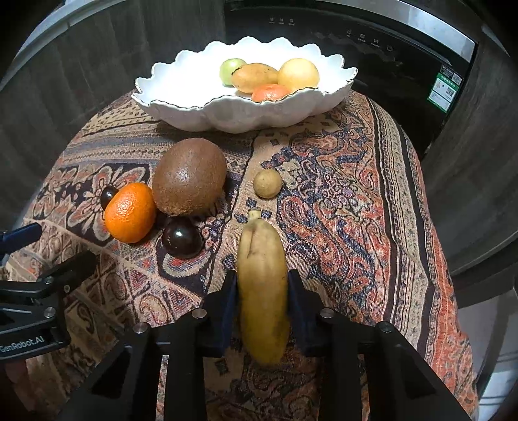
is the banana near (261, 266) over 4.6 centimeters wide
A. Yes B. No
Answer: B. No
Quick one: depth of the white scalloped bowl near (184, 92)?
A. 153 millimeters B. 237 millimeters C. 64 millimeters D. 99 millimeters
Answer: B. 237 millimeters
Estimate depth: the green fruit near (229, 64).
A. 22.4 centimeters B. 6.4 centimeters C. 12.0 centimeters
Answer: A. 22.4 centimeters
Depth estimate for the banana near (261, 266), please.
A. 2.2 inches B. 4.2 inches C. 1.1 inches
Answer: B. 4.2 inches
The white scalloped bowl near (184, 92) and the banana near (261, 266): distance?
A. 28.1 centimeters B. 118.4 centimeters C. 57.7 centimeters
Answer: A. 28.1 centimeters
